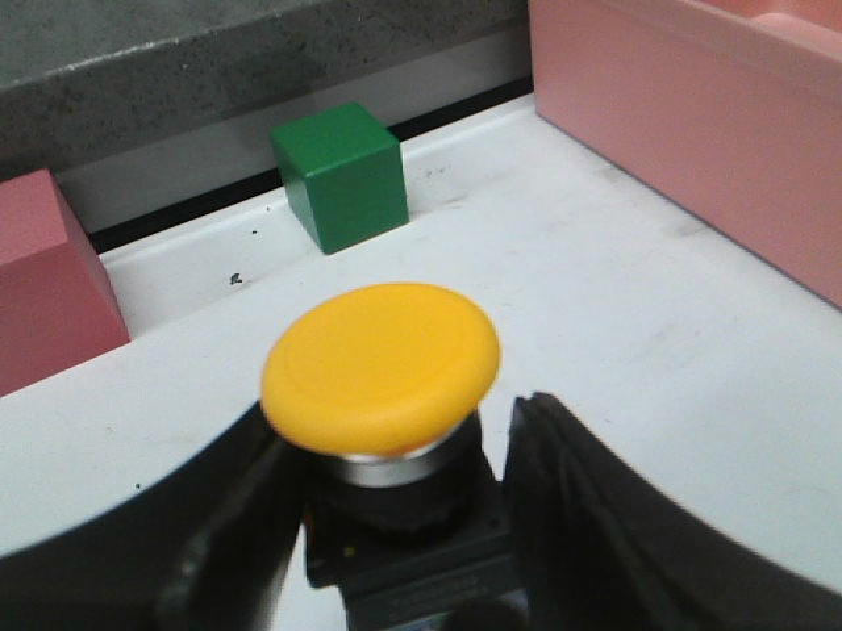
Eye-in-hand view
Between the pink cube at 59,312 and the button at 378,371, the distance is 8.4 inches.
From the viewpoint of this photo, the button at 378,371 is 3.8 inches away.
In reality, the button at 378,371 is 1.4 inches wide.
